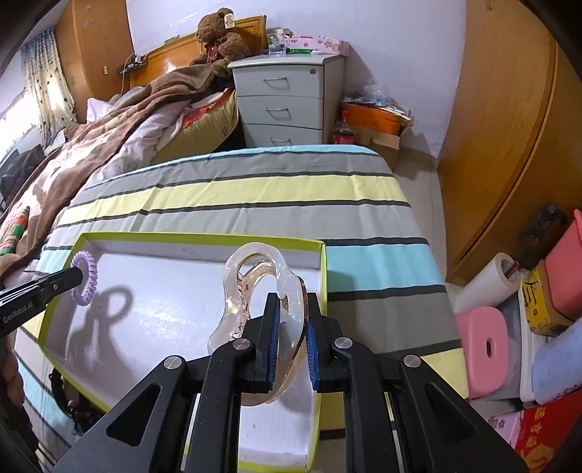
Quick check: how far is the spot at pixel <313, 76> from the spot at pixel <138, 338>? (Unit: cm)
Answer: Around 88 cm, point to point.
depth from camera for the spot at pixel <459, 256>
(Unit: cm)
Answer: 59 cm or so.
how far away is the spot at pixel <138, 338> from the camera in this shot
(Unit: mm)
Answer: 144 mm.
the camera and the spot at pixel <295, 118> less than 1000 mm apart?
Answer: yes
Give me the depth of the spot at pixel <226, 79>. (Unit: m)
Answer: Roughly 0.80 m.
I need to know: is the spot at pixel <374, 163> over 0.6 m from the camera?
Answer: no
